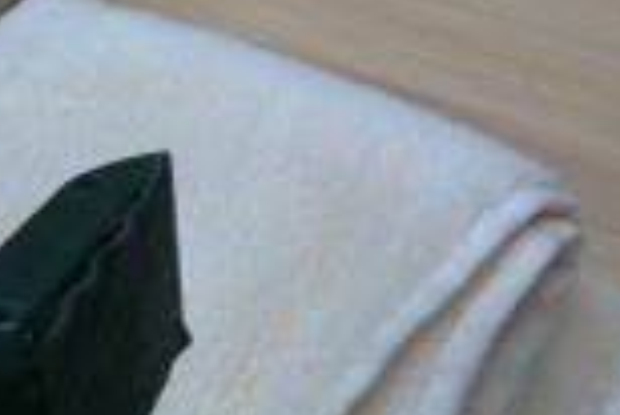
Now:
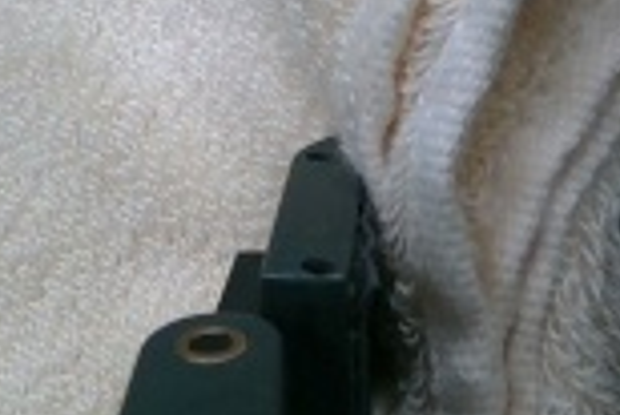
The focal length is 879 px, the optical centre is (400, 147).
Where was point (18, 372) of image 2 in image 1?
out of view
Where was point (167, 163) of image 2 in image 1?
out of view
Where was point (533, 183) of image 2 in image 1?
out of view
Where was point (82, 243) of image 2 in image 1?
out of view
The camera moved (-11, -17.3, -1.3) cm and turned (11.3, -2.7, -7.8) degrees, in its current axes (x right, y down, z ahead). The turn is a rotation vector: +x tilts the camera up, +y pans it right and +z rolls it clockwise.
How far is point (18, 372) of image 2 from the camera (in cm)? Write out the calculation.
Match in image 1: out of view, so can't triangulate
Depth by eye ≈ 10.5 cm
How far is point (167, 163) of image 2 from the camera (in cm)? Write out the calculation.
Match in image 1: out of view, so can't triangulate
Depth by eye ≈ 11.4 cm
